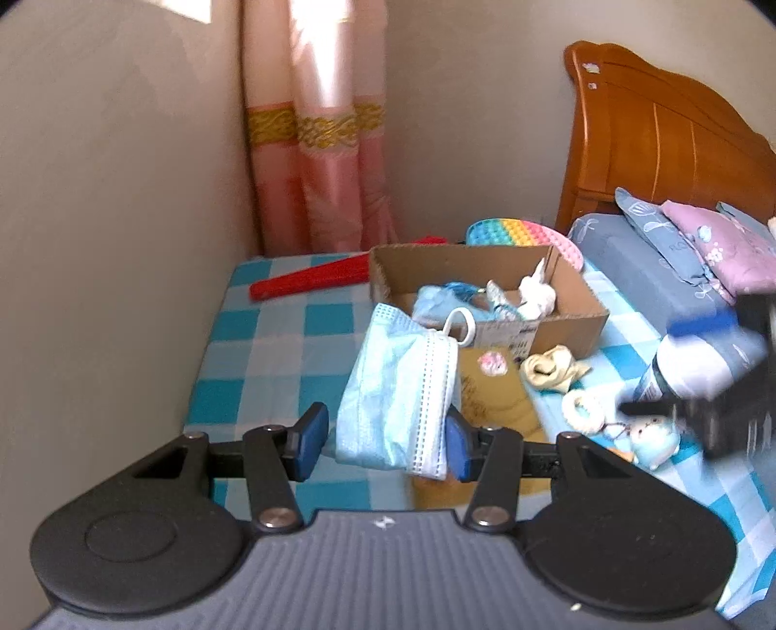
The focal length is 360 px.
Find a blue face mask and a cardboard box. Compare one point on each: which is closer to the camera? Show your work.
Blue face mask: pixel (400, 390), depth ≈ 14.0 cm
Cardboard box: pixel (400, 270), depth ≈ 39.7 cm
Compare the depths: 14.0 < 39.7
Answer: blue face mask
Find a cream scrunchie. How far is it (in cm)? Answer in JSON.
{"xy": [551, 370], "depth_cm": 30.6}
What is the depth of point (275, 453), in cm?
8.4
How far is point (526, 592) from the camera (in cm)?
4.1
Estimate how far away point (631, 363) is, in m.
0.343
